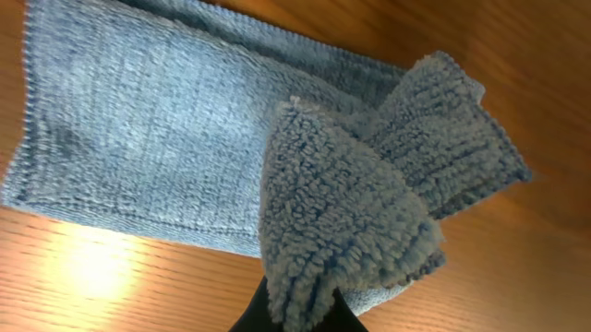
- What is the distance between the camera and the surface at (272, 247), in m? Return JSON.
- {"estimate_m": 0.085}
- Between the surface at (452, 203) and the surface at (340, 22), which is nearer the lens? Return JSON.
- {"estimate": "surface at (452, 203)"}
- Give the depth of the surface at (349, 76) relative to the camera. Answer in m. Return JSON.
- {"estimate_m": 0.150}
- What's the range from the camera to the surface at (506, 45), in m? Return JSON.
- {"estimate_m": 0.166}
